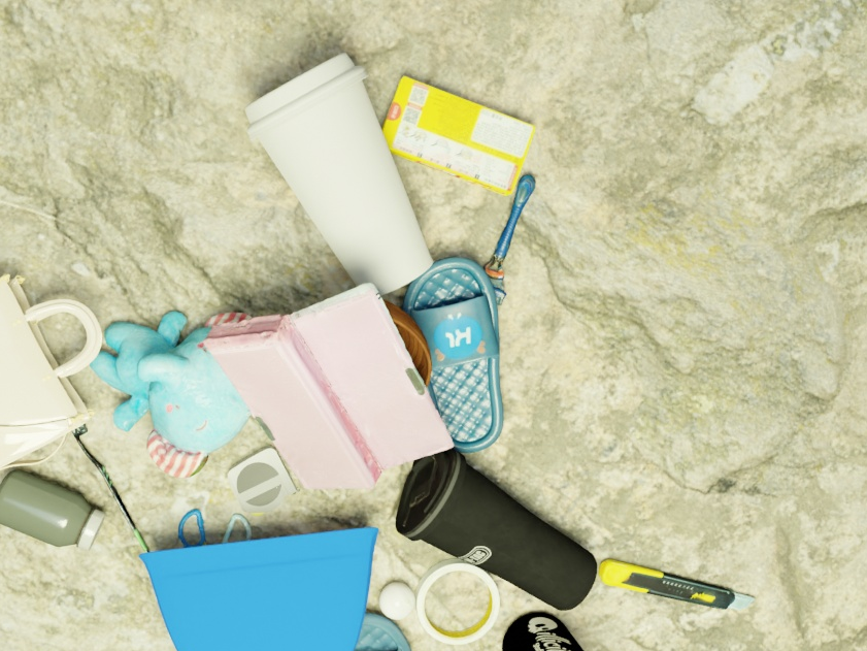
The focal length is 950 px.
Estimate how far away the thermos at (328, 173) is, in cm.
94.7
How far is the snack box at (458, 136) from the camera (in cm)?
99.0
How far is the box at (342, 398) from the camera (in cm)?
92.5
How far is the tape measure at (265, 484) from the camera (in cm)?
102.6
